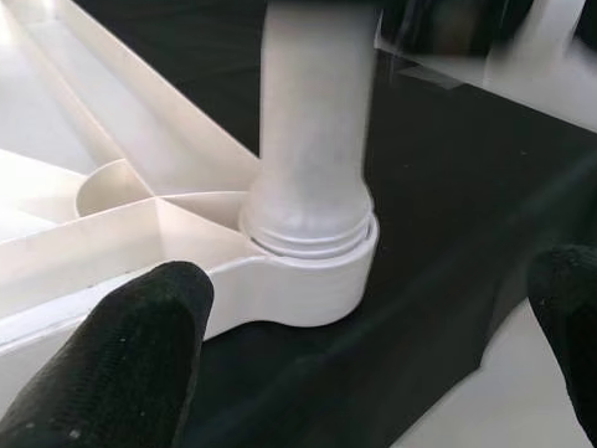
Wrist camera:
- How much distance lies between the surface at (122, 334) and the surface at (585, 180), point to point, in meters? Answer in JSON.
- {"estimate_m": 0.381}
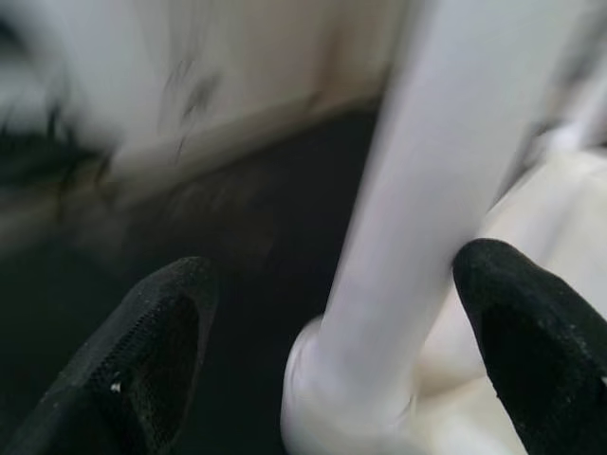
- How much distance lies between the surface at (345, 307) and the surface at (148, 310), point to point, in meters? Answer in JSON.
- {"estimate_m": 0.062}
